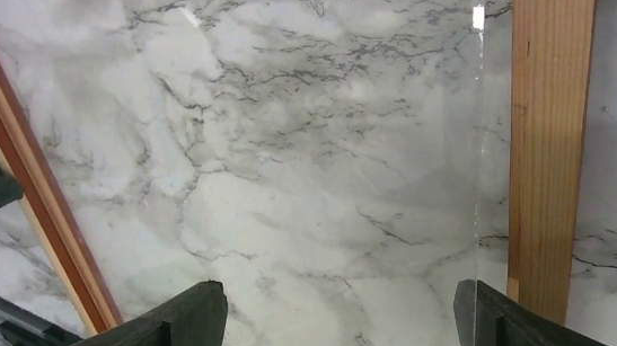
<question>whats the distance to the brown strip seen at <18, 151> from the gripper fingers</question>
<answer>25.9 cm</answer>
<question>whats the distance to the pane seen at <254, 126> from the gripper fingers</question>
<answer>8.5 cm</answer>
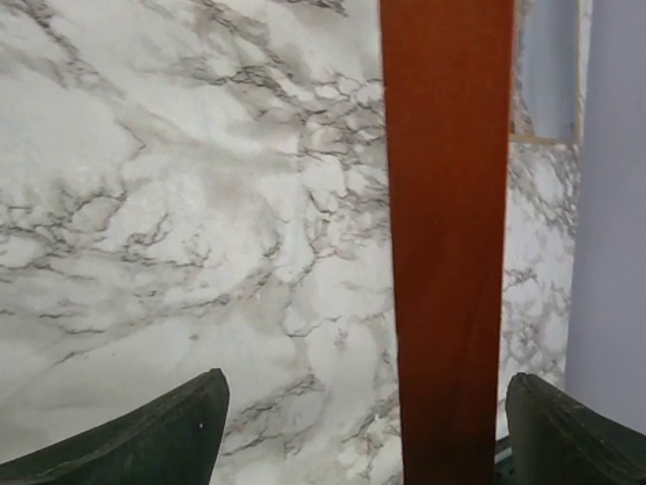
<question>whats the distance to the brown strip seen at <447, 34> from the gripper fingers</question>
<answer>9.8 cm</answer>
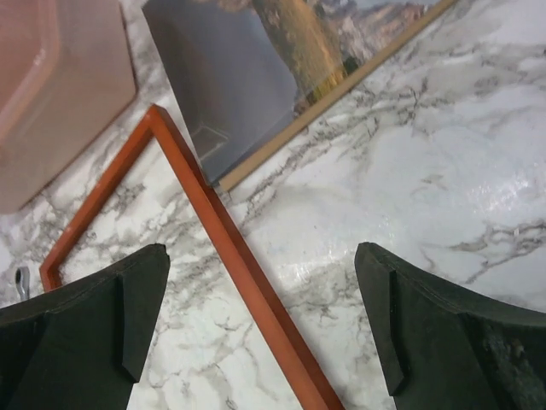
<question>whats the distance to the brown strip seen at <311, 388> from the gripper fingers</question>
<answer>15.8 cm</answer>
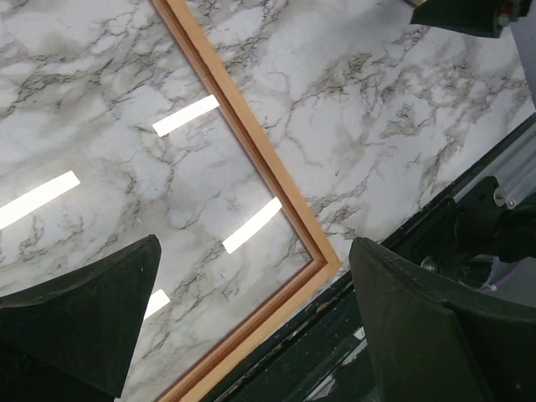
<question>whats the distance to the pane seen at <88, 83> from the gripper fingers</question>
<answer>22.4 cm</answer>
